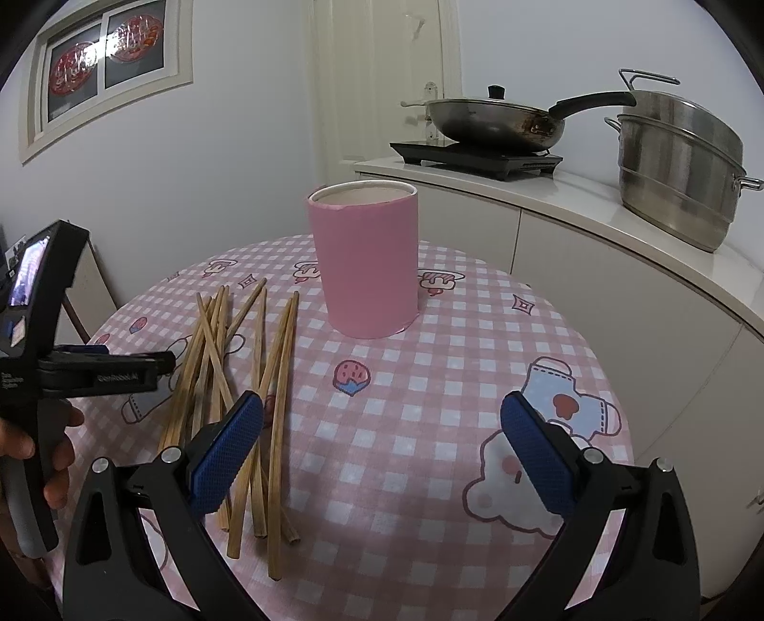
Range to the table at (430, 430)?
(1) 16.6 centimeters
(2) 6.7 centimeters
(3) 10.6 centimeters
1

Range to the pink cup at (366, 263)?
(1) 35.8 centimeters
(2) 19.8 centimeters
2

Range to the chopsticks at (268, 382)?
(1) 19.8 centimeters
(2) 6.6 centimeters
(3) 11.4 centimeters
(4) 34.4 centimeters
1

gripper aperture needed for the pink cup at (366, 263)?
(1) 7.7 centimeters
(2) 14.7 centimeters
1

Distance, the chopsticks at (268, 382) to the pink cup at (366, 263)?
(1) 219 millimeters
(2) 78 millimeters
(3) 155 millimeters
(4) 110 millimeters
4

